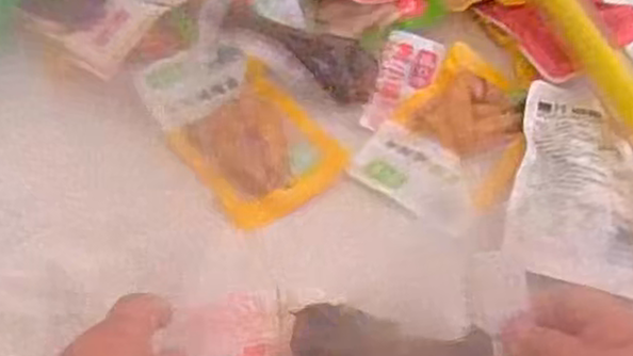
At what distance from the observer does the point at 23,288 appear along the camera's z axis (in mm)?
419

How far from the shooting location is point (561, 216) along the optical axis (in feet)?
1.510

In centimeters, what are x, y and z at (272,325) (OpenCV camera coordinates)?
(-2.3, 7.8, 40.5)

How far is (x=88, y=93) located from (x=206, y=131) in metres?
0.083

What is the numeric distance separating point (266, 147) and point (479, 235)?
0.136 metres

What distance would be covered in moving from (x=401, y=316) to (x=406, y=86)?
182 mm

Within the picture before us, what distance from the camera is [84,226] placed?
1.460 ft

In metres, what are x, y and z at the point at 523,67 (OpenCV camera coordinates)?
(0.133, -0.071, 0.520)

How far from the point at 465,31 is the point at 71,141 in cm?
27.2

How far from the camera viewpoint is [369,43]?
530mm

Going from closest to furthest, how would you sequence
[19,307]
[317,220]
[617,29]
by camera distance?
[19,307] < [317,220] < [617,29]

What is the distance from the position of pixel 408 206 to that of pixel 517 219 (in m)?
0.062

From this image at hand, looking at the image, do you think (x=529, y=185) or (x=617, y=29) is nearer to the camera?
(x=529, y=185)

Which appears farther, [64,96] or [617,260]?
[64,96]

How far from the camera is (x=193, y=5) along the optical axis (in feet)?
1.712

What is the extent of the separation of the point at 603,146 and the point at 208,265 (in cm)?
24.7

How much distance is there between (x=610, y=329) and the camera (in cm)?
35.0

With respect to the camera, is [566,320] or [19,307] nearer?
[566,320]

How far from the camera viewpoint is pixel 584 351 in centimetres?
35.2

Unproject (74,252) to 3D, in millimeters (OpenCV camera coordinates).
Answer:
(-139, 43, 435)

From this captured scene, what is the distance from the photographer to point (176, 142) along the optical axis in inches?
18.97

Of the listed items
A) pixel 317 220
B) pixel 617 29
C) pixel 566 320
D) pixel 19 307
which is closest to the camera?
pixel 566 320

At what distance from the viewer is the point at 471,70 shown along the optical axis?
0.523m
